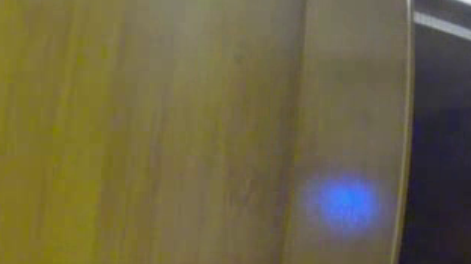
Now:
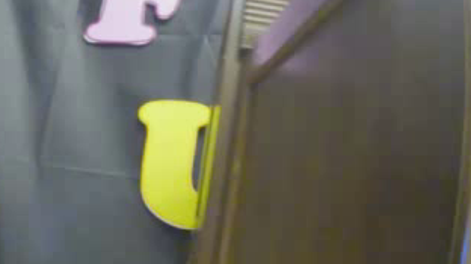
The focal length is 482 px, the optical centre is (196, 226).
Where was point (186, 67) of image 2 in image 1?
hidden
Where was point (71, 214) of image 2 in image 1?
out of view
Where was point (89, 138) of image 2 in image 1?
out of view
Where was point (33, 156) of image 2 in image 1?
out of view
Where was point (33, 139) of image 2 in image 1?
out of view
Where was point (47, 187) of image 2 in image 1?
out of view
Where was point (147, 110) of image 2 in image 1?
out of view
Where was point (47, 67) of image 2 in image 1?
out of view
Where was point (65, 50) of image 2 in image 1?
out of view
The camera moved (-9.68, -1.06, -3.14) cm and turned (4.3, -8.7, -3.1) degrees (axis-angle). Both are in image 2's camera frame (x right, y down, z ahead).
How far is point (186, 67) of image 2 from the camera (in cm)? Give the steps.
Match in image 1: hidden, so can't triangulate
Estimated depth ≈ 109.0 cm
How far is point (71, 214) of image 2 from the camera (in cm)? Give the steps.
Match in image 1: out of view, so can't triangulate
Estimated depth ≈ 105.4 cm
